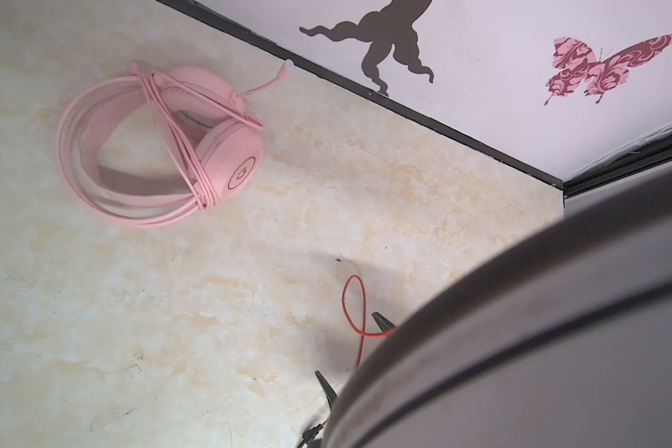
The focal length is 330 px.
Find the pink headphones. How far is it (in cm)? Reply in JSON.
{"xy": [197, 107], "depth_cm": 39.0}
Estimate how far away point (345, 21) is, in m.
0.531
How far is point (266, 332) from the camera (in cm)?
46.7
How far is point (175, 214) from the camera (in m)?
0.397
